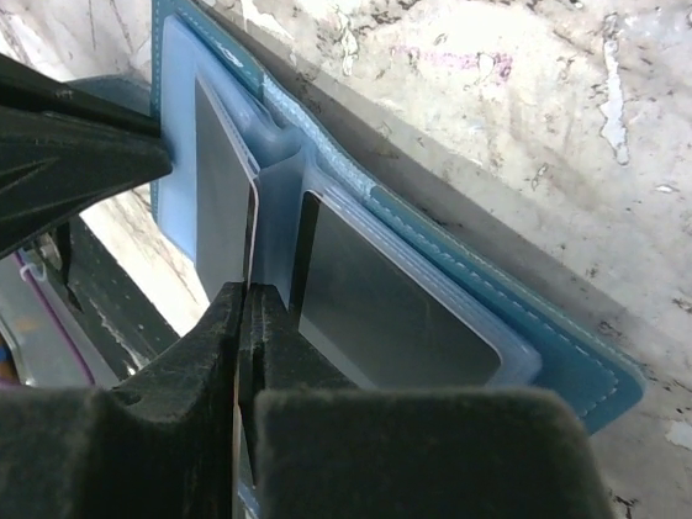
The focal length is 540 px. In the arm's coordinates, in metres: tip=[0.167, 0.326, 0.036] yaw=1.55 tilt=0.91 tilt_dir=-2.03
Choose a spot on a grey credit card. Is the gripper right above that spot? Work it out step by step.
Grey credit card: pixel (228, 199)
Where the gripper would land: (311, 260)
Gap right in the image ≈ -0.017 m
Gap up in the image ≈ 0.021 m
Image right, in the arm's axes = (cos(yaw), sin(yaw)) = (cos(1.55), sin(1.55)) = (0.021, 1.000)
Image up, in the arm's axes = (-sin(yaw), cos(yaw)) = (-1.000, 0.021)
Move = gap right * image right + gap up * image up = -0.017 * (0.021, 1.000) + 0.021 * (-1.000, 0.021) = (-0.021, -0.017) m
New position = tip + move = (0.167, 0.326) + (-0.021, -0.017) = (0.146, 0.309) m
Distance to move = sqrt((-0.021)^2 + (-0.017)^2) = 0.027 m
Lined up (within 0.02 m)? 0.027 >= 0.02, so no
